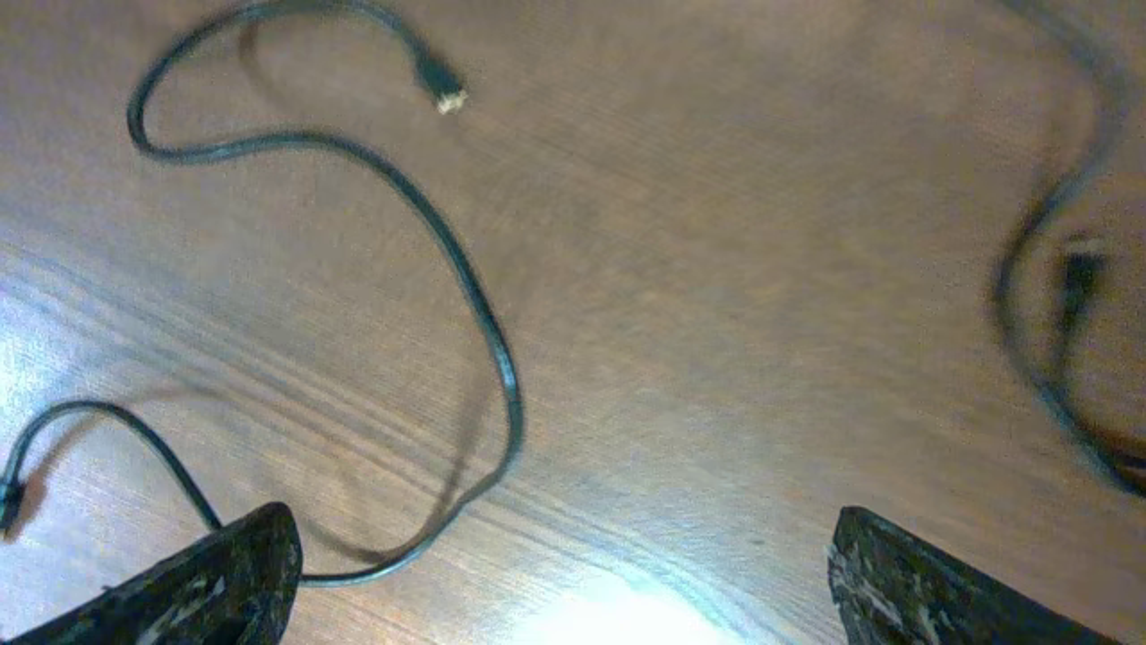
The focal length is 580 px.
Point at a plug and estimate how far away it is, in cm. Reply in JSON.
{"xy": [439, 79], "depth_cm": 29.5}
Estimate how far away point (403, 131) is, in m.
0.297
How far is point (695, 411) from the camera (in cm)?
29.5
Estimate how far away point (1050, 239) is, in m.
0.289
